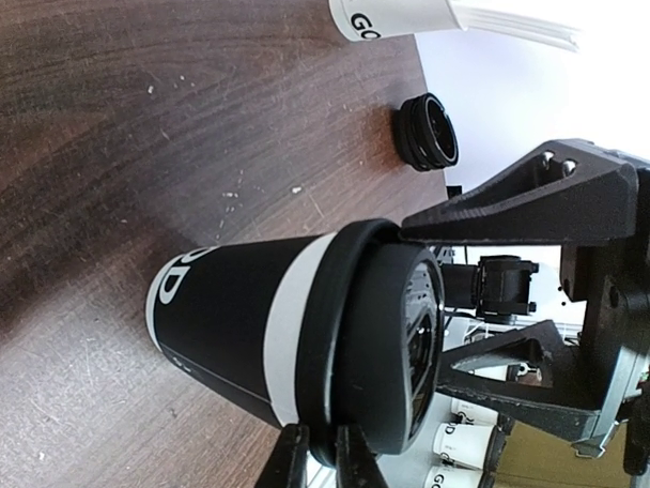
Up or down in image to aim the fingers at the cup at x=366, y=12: Up.
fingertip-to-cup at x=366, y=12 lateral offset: 39 mm right.
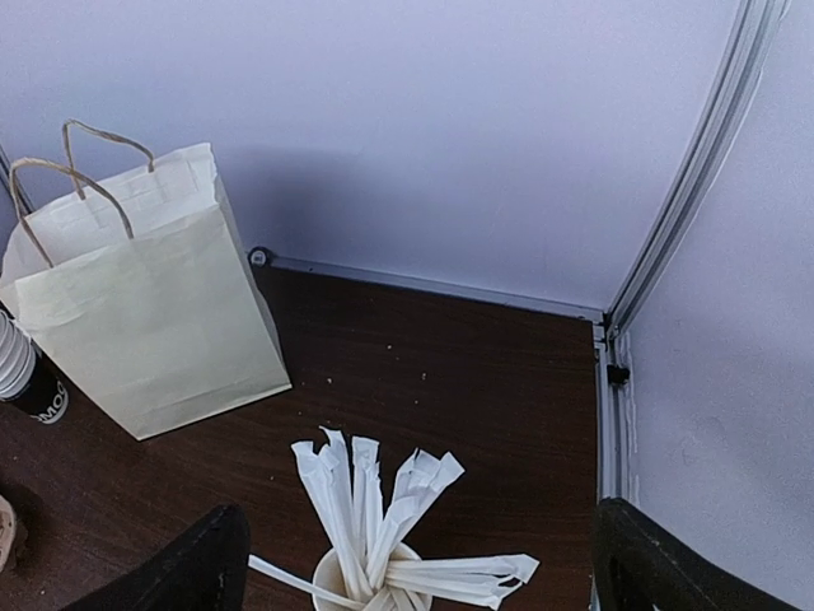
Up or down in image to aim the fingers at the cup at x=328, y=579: Down.
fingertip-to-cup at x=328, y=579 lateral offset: 67 mm left.
